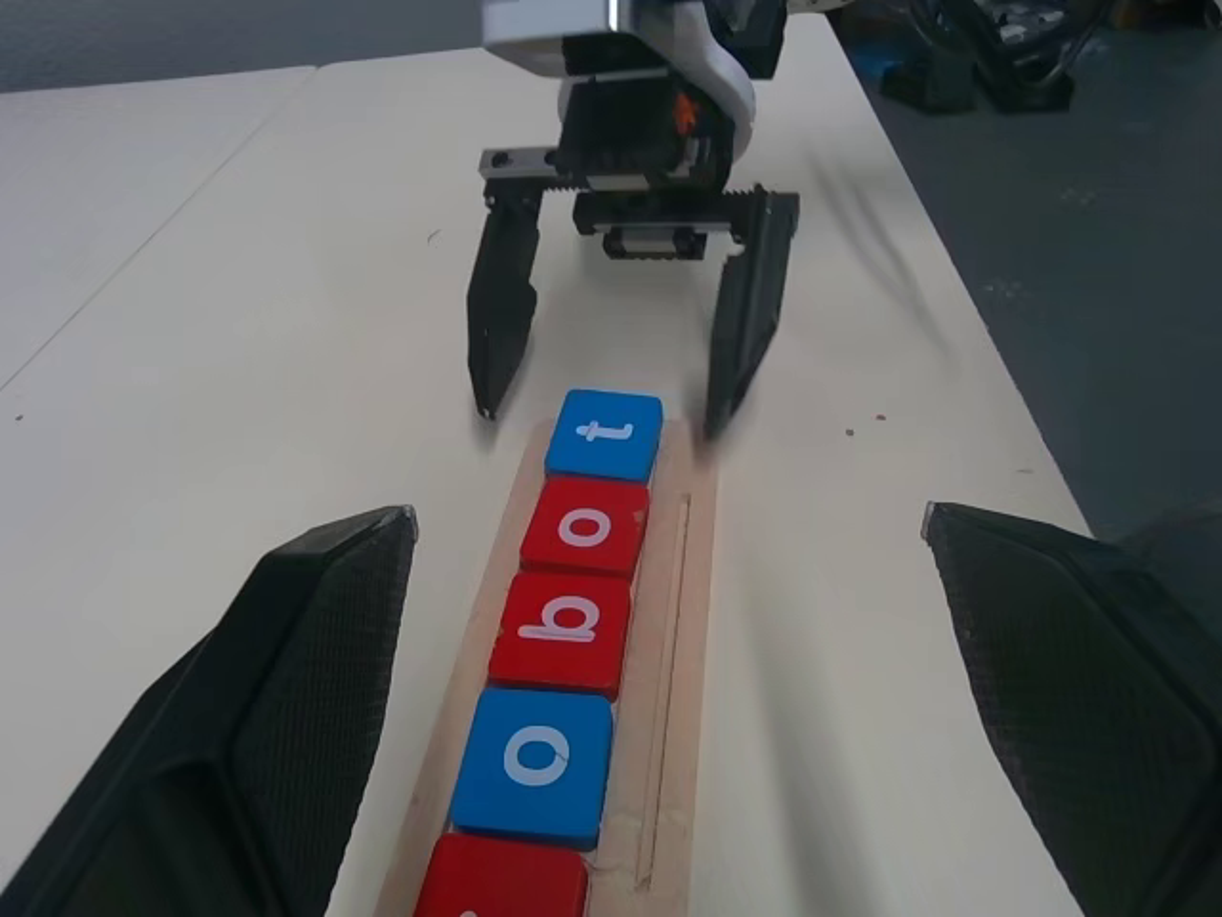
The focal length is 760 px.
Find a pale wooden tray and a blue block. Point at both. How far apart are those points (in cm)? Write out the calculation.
Pale wooden tray: at (642, 858), depth ≈ 14.8 cm
Blue block: at (531, 774), depth ≈ 15.7 cm
Difference across the image ≈ 2.6 cm
Depth difference = 15.7 - 14.8 = 0.9 cm
Straight-line distance = √(difference across the image² + depth difference²) = √(2.6² + 0.9²) = 2.8 cm
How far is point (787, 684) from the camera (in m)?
0.18
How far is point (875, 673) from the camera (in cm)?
17.8
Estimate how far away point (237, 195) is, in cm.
41.5
